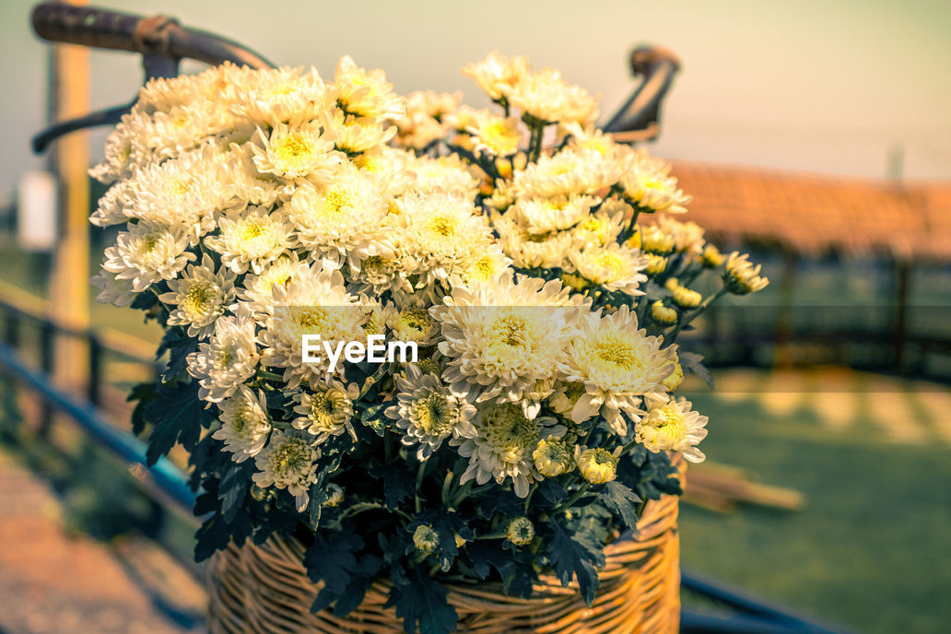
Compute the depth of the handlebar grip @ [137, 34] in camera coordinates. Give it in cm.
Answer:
about 69.7 cm
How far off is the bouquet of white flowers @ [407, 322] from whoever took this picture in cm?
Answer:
about 49.9 cm
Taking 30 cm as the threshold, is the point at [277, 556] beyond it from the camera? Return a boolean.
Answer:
true
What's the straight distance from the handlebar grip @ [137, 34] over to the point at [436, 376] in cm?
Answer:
about 36.7 cm
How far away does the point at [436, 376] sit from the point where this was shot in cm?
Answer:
about 49.0 cm
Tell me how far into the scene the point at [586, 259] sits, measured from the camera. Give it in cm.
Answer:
about 52.4 cm
